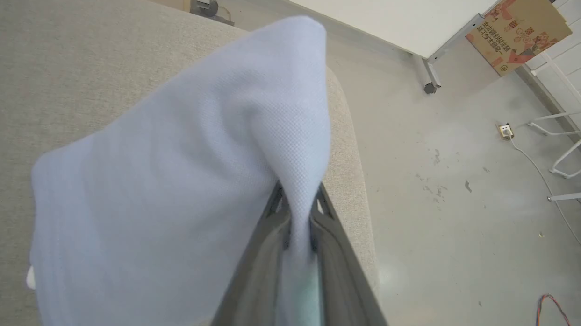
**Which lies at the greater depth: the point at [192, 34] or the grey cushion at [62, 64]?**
point at [192, 34]

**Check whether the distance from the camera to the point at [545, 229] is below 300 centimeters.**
Yes.

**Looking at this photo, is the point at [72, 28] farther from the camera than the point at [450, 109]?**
No.

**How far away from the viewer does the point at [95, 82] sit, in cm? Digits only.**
21.4

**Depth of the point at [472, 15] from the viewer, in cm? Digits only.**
101.4

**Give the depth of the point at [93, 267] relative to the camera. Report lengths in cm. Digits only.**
15.1

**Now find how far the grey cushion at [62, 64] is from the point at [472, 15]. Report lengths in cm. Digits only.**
145.1

